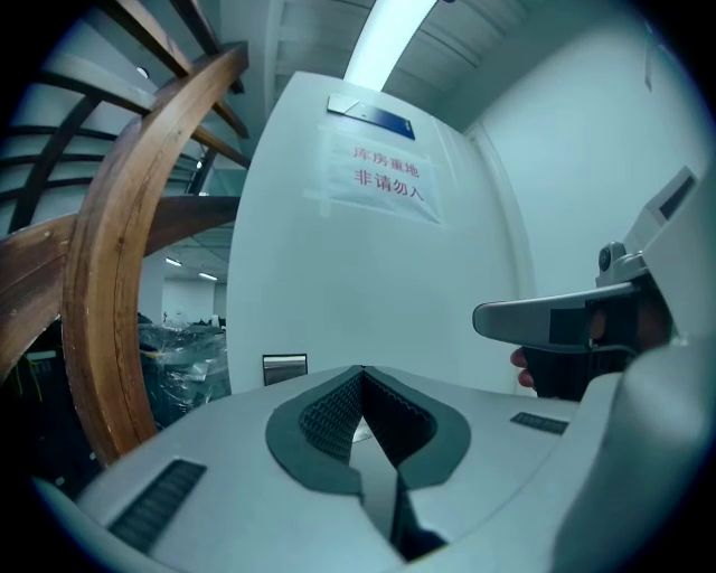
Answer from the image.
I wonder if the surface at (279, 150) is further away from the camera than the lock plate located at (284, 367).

Yes.

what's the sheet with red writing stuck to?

the pale door

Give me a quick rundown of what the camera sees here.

A grey gripper with dark textured jaws is facing a pale door that has a notice in red Chinese characters on it. A curved wooden frame stands on the left, with a room and something wrapped in clear plastic behind it. A bright strip light is on the ceiling, and another grey device with fingertips showing beside it is on the right.

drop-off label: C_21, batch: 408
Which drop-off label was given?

C_21

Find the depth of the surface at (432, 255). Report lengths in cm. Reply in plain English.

Around 36.6 cm.

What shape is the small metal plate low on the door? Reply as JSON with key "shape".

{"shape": "rectangular"}

